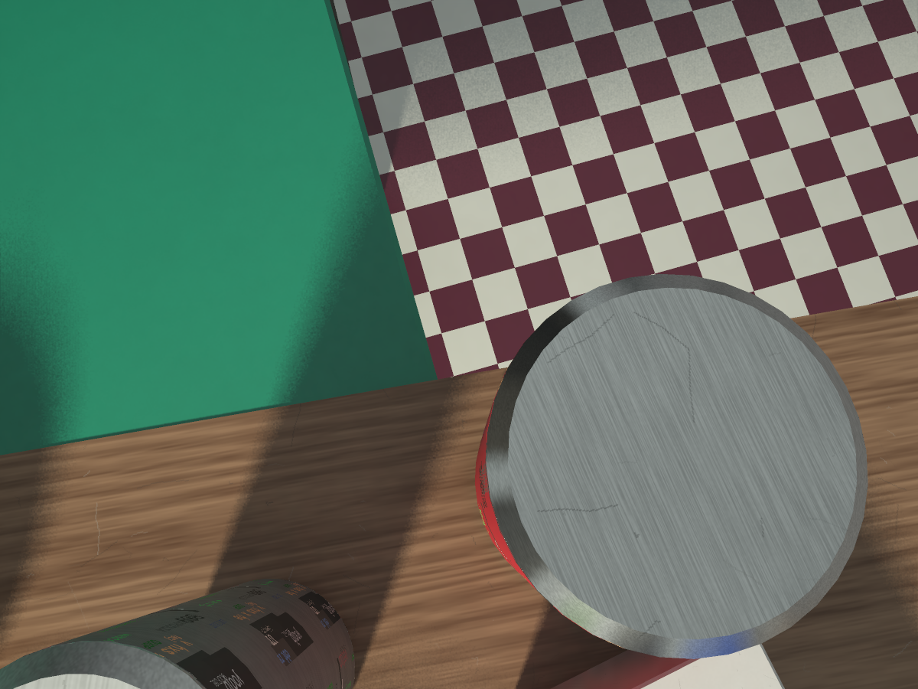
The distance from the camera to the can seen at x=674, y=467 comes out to 15.4 centimeters.
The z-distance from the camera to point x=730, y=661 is 21.2 centimeters.
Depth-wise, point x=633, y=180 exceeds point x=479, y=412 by 85.3 centimeters.
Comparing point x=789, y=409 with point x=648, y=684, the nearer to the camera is point x=789, y=409.
